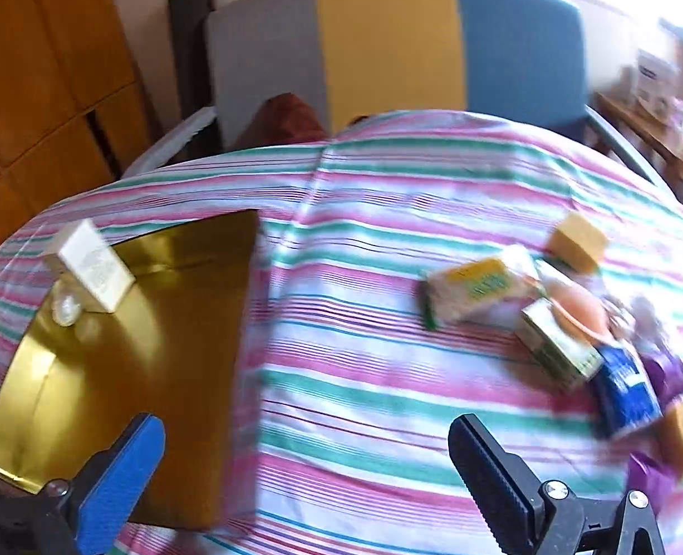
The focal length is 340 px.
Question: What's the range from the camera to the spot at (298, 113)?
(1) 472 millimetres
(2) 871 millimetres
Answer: 2

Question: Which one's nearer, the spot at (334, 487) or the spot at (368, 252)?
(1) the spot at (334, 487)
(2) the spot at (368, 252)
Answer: 1

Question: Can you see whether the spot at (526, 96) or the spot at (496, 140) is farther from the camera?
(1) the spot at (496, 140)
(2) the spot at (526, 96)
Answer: 2

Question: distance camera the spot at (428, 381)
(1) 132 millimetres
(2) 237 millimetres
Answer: 2

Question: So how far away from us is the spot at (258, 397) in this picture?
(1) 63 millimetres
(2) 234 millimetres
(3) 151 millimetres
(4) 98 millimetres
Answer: 2

